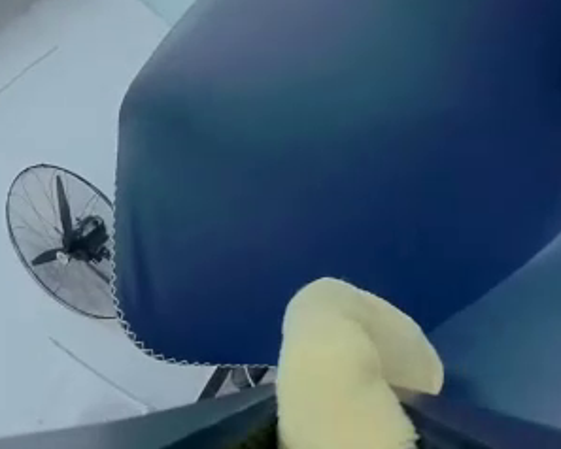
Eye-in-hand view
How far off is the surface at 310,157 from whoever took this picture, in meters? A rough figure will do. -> 0.21
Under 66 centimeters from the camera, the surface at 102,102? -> No.
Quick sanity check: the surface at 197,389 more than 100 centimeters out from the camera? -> Yes.
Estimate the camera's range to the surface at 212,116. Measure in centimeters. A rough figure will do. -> 23
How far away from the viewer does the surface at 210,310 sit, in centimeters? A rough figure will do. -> 26
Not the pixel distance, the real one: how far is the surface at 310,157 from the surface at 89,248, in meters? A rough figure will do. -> 1.28
